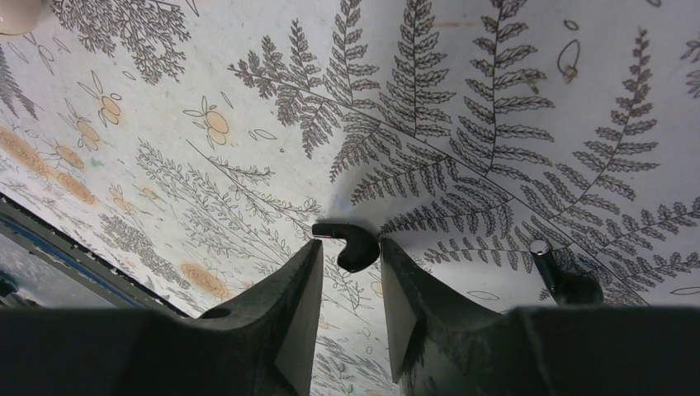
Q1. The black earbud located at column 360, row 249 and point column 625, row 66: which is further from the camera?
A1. black earbud located at column 360, row 249

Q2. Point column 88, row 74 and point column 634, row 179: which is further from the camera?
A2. point column 88, row 74

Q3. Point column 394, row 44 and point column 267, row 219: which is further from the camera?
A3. point column 267, row 219

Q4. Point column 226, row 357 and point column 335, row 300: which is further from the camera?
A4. point column 335, row 300

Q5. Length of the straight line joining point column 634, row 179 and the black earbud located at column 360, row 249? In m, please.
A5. 0.092

